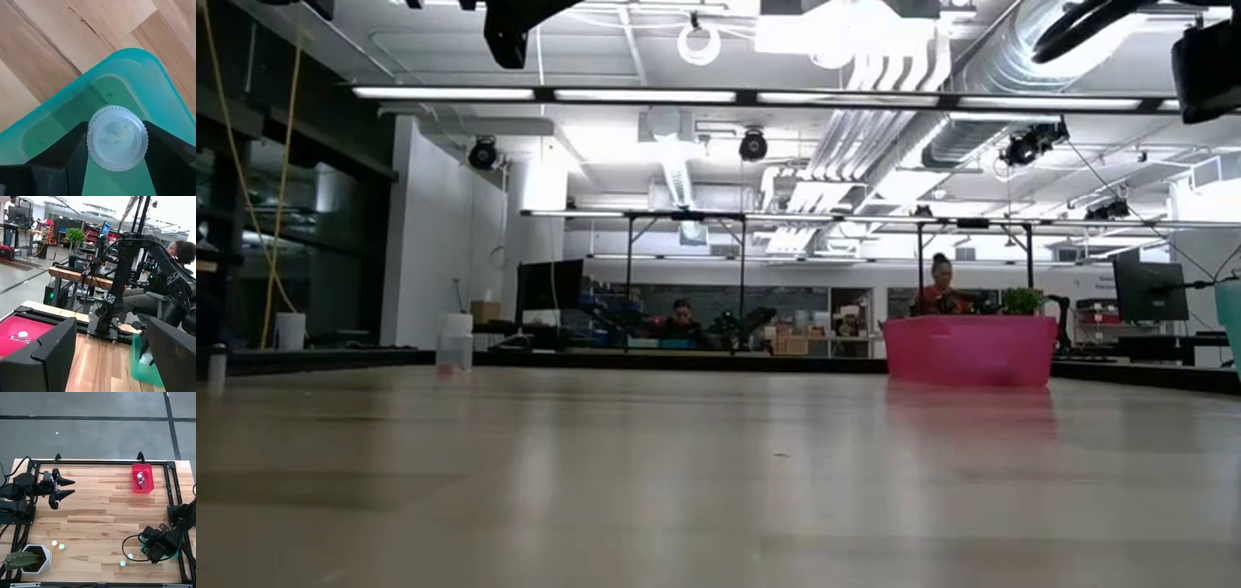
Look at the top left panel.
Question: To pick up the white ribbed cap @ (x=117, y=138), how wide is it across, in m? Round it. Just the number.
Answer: 0.03

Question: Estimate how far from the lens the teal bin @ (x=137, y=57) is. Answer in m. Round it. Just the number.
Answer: 0.16

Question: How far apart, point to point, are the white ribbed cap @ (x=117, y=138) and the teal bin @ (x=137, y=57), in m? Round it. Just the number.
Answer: 0.09

